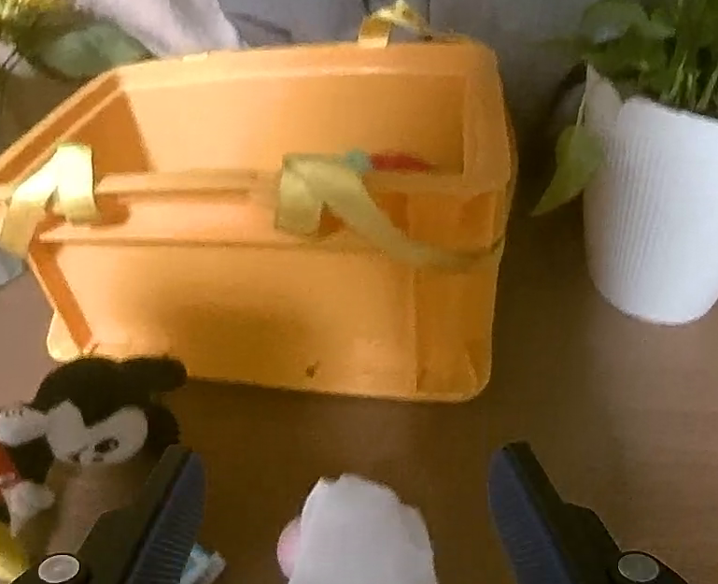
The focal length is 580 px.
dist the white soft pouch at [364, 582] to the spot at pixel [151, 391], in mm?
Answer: Roughly 132 mm.
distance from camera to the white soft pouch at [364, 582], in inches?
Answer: Somewhere near 8.1 in.
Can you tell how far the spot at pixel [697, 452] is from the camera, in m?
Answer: The spot at pixel [697, 452] sits about 0.264 m away.
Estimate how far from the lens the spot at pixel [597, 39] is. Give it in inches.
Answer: Somewhere near 10.0 in.
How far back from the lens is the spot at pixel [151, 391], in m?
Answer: About 0.259 m.
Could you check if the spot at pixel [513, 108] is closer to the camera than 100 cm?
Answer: Yes
